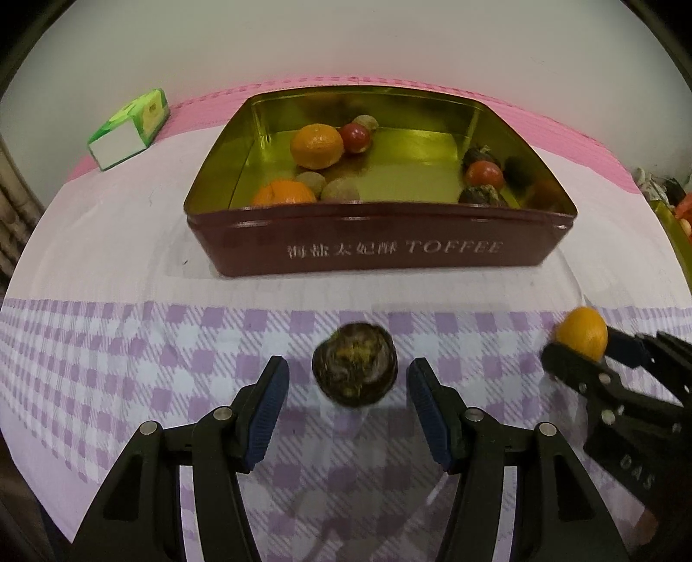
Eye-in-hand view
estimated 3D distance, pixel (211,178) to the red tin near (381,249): 11 cm
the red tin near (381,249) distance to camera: 14 cm
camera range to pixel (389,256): 14 cm
